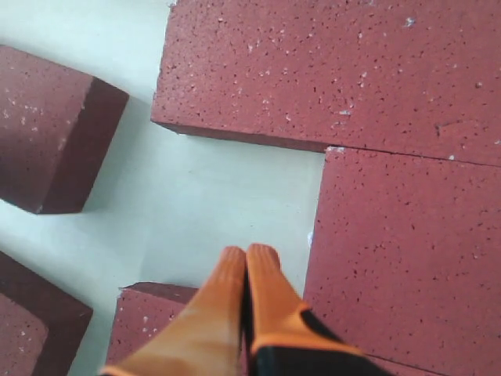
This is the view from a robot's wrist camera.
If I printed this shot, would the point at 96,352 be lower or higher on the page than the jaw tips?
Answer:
The point at 96,352 is lower in the shot.
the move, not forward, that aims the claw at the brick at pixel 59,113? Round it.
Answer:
Move 0.14 m left and 0.01 m up to align with the brick at pixel 59,113.
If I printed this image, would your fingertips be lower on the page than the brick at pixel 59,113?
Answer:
Yes.
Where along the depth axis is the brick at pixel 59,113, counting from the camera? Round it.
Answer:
Approximately 0.30 m.
